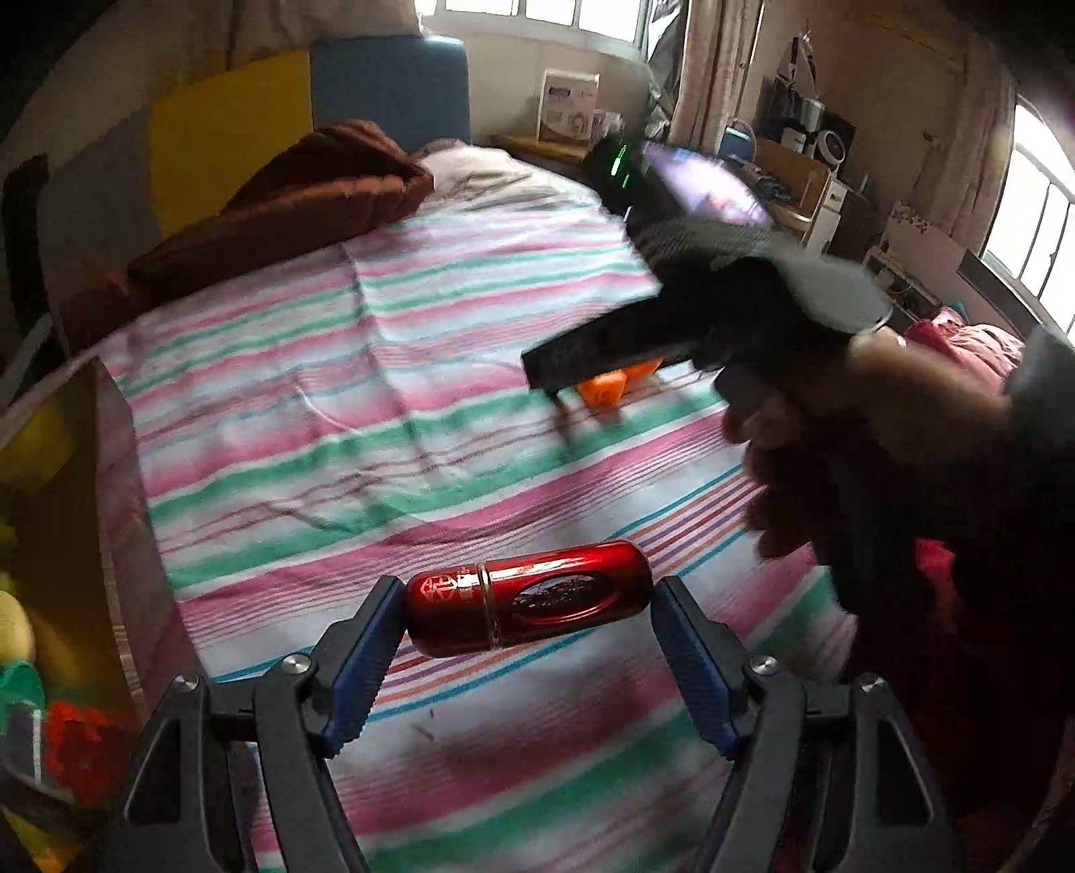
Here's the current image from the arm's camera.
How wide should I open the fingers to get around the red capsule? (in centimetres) About 2.3 cm across.
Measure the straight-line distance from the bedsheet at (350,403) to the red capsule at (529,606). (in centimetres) About 16.8 cm.
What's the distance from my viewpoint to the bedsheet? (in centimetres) Approximately 21.6 cm.
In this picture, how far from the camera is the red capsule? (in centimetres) Somewhere near 10.2 cm.
